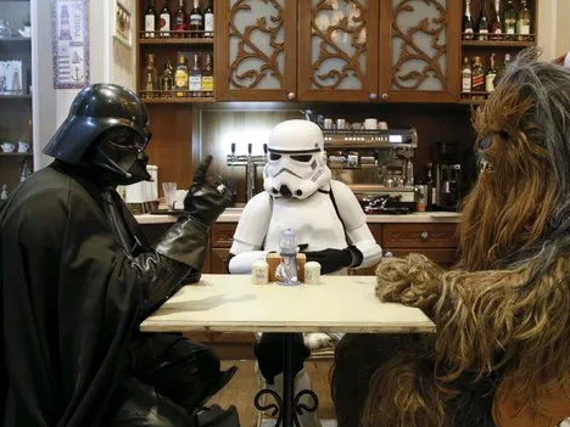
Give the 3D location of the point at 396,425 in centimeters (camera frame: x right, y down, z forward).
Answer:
(27, 51, 143)

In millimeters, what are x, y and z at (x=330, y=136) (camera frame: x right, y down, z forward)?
(297, -497, 3882)

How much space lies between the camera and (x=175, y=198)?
3684 mm

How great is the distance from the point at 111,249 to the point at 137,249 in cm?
34

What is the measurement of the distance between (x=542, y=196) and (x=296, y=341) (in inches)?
38.3

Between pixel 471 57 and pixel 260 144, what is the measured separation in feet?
5.21

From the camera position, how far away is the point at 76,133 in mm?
1399

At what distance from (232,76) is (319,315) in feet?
8.96

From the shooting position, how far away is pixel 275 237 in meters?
2.29

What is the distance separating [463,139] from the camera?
434 centimetres

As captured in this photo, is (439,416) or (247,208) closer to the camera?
(439,416)

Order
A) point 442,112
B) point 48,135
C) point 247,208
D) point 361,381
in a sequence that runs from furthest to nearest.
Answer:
1. point 442,112
2. point 48,135
3. point 247,208
4. point 361,381

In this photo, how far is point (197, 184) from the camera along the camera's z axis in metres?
1.53

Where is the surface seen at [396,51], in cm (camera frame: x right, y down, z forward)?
(72, -104, 386)

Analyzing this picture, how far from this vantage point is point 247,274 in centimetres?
220

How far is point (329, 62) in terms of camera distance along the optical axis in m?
3.87

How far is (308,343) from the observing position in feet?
7.57

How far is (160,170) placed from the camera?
408cm

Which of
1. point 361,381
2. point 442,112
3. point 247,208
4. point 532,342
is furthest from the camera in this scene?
point 442,112

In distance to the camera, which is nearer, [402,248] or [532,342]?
[532,342]

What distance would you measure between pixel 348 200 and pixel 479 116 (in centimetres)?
85

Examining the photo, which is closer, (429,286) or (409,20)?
(429,286)

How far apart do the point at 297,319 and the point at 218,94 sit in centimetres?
274
